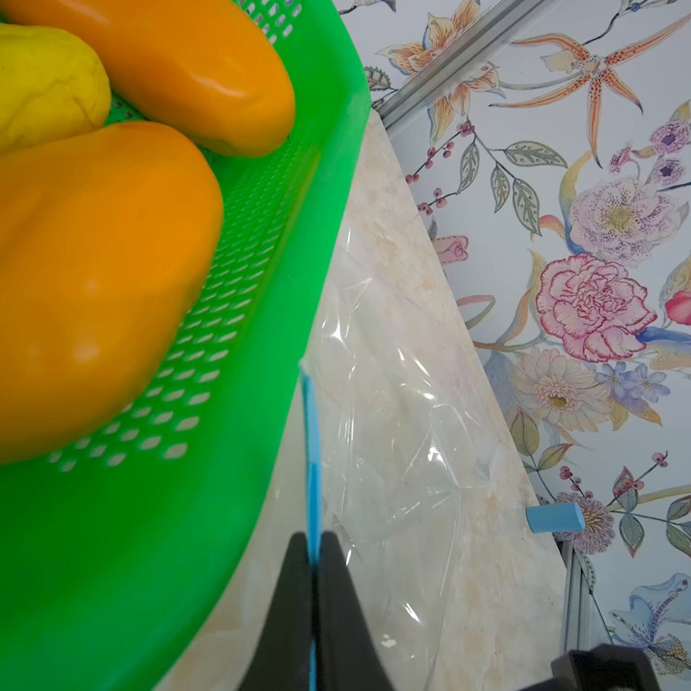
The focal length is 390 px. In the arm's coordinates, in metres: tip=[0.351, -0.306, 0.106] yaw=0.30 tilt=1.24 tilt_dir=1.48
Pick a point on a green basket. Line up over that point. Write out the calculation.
Green basket: at (293, 300)
Where the gripper would land: (134, 577)
Error right in the picture ≈ -0.020 m (measured parallel to the ground, though from here the point appears right of the landing spot)
Error up in the picture ≈ 0.058 m
Picture right, in the arm's axes = (cos(yaw), sin(yaw)) = (cos(0.30), sin(0.30)) = (0.955, 0.296)
Picture up, in the arm's axes = (-sin(yaw), cos(yaw)) = (-0.296, 0.955)
Move = error right × picture right + error up × picture up = -0.020 × (0.955, 0.296) + 0.058 × (-0.296, 0.955) = (-0.036, 0.049) m
New position = tip + move = (0.351, -0.306) + (-0.036, 0.049) = (0.315, -0.257) m
Distance to move = √((-0.036)² + 0.049²) = 0.061 m
Lined up before the move (within 0.02 m)? 0.061 ≥ 0.02, so no
